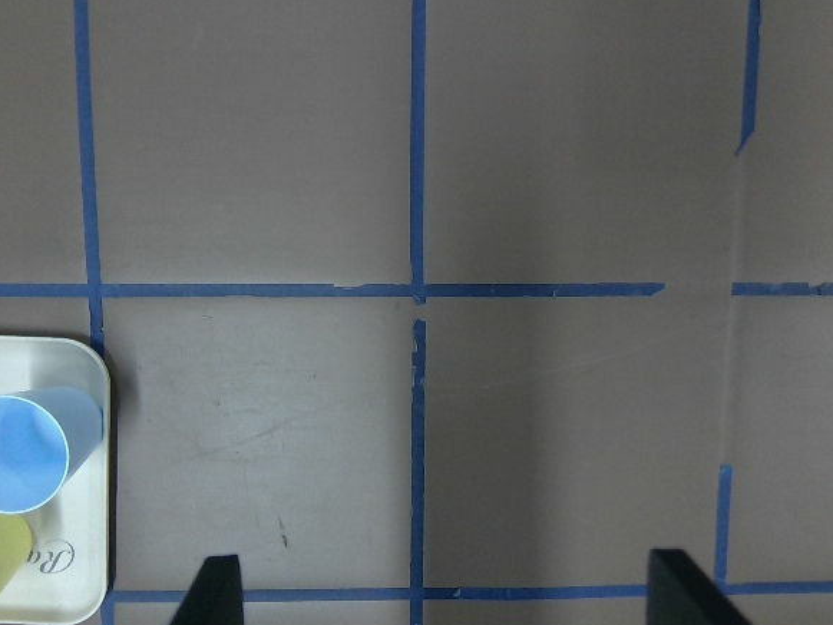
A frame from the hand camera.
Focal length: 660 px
How far from the tips of my gripper is the cup at pixel (20, 443)? Use m.
0.425
